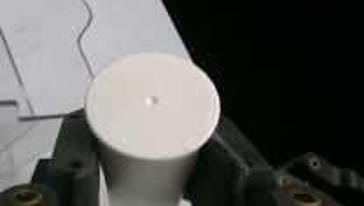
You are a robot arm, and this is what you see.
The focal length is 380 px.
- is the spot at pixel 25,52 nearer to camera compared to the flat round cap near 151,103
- no
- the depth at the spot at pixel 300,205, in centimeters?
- around 7.3cm
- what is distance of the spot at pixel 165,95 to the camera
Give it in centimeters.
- around 9.6cm
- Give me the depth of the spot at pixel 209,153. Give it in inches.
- around 3.7in
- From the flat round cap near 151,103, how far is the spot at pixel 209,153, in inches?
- around 0.7in
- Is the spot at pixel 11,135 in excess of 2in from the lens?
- yes
